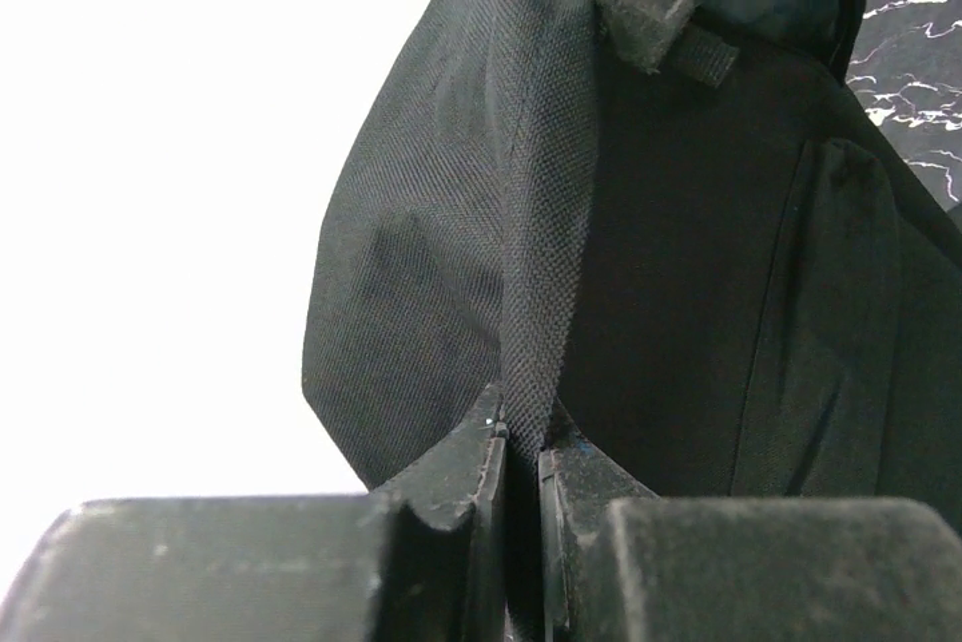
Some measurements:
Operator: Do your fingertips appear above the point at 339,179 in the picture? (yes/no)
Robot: No.
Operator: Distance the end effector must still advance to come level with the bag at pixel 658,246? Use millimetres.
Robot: 68 mm more.
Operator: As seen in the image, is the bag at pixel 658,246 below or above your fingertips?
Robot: The bag at pixel 658,246 appears above the fingertips in the image.
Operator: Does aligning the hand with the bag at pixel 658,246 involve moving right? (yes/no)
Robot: yes
